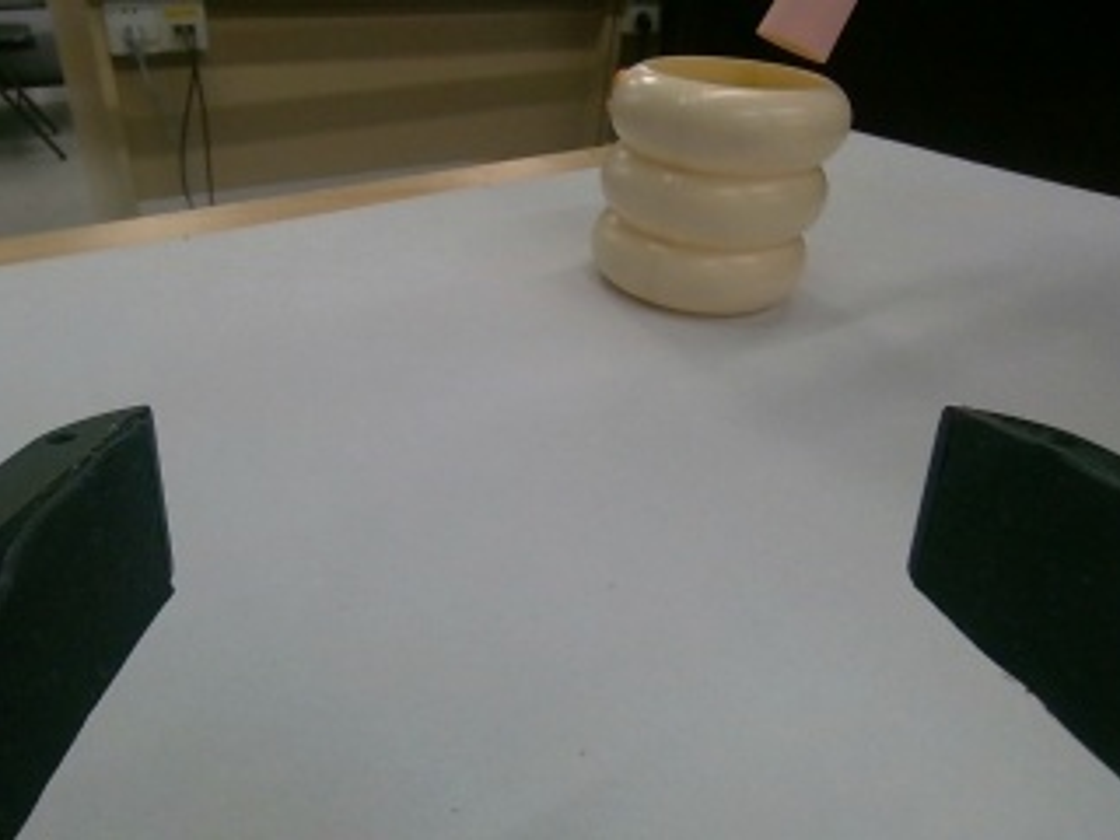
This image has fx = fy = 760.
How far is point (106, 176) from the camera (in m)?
1.606
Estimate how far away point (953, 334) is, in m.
0.358
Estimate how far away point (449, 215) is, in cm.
46.3
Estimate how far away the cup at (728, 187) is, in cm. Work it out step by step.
Actual size ~ 9.7 cm
Opposite edges: (604, 171), (823, 200)
Apparent size = sqrt((823 - 604)**2 + (200 - 171)**2) = 221 px
Distance = focal length * actual size / apparent size = 760 * 9.7 / 221 = 33.4 cm
